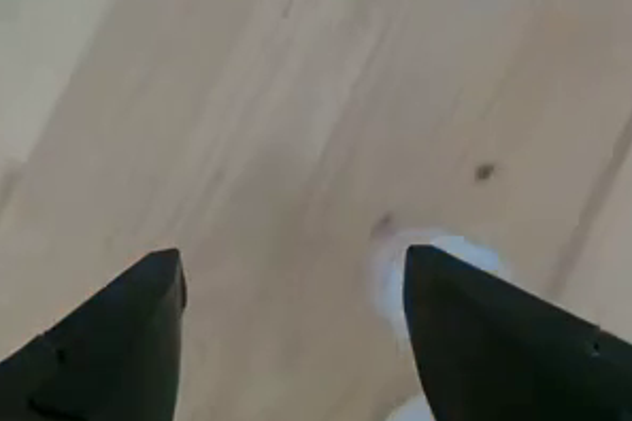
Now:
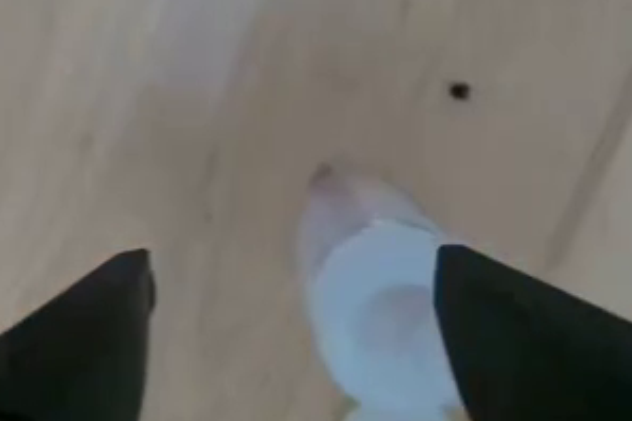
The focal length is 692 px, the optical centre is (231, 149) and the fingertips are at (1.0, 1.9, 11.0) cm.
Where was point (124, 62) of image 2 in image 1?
[247, 132]
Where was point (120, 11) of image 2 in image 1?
[250, 96]
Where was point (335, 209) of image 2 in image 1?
[389, 256]
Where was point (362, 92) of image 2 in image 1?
[417, 168]
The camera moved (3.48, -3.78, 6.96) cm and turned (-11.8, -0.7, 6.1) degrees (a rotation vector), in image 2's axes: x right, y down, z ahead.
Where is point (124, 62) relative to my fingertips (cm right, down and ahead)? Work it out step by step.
In image 1: (247, 132)
Lens distortion: small
Without the rotation = (247, 132) rotated by (11.8, 0.7, -6.1) degrees = (246, -15)
Disparity in x = 246 - 124 = 122 px
Pixels from centre = 246 - 231 = 15 px
Depth = (focal length · move right - pixels from centre · move ahead) / disparity = (692 · 3.48 - 15 · 6.96) / 122 = (2408.16 - 104.4) / 122 = 2303.76 / 122 = 18.9 cm
Right of the camera = (x - centre x) · depth / focal length = (124 - 231) · 18.9 / 692 = -2.9 cm
Down from the camera = (y - centre y) · depth / focal length = (62 - 149) · 18.9 / 692 = -2.4 cm
Offset = (right, down, depth) - fingertips = (-2.9, -2.4, 18.9) - (1.0, 1.9, 11.0) = (-3.9, -4.3, 7.9) cm
Would the fingertips close on that exact spot? no
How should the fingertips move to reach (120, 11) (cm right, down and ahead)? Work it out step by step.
In image 1: (250, 96)
Lens distortion: small
Without the rotation = (250, 96) rotated by (11.8, 0.7, -6.1) degrees = (246, -54)
Disparity in x = 246 - 120 = 126 px
Pixels from centre = 246 - 231 = 15 px
Depth = (focal length · move right - pixels from centre · move ahead) / disparity = (692 · 3.48 - 15 · 6.96) / 126 = (2408.16 - 104.4) / 126 = 2303.76 / 126 = 18.3 cm
Right of the camera = (x - centre x) · depth / focal length = (120 - 231) · 18.3 / 692 = -2.9 cm
Down from the camera = (y - centre y) · depth / focal length = (11 - 149) · 18.3 / 692 = -3.6 cm
Offset = (right, down, depth) - fingertips = (-2.9, -3.6, 18.3) - (1.0, 1.9, 11.0) = (-3.9, -5.5, 7.3) cm
Would the fingertips close on that exact spot? no
